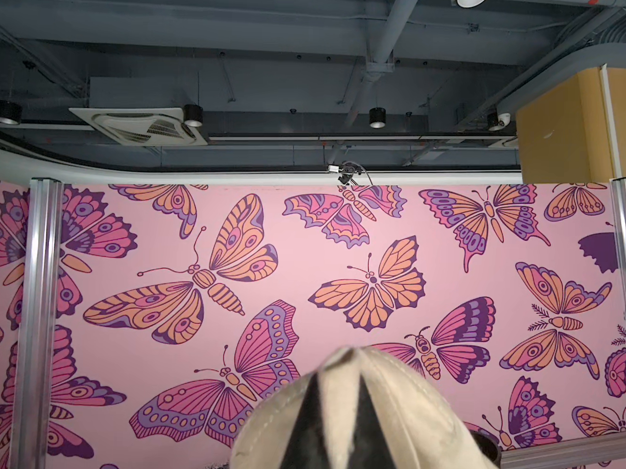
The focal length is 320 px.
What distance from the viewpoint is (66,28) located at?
215.1 centimetres

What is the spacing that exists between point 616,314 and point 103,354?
1102 mm

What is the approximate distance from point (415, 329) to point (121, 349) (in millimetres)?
569

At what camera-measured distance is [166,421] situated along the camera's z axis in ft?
2.050

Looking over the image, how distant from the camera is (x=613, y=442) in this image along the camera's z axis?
0.656m

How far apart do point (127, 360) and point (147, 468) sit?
0.179 metres

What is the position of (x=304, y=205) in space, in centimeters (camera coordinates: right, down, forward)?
(-1.7, -6.0, 67.1)

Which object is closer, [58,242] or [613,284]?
[58,242]

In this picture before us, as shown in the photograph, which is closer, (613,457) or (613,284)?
(613,457)

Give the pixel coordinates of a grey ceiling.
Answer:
(293, 33)

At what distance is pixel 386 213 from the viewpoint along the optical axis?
682 millimetres

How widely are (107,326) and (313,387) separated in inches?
26.27

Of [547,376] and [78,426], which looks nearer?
[78,426]

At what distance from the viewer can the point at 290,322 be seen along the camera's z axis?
654 millimetres

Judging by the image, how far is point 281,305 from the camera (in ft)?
2.146

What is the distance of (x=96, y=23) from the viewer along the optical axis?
6.913ft

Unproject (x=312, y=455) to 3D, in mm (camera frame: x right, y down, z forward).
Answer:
(0, 42, 68)

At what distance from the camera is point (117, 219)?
0.642 m
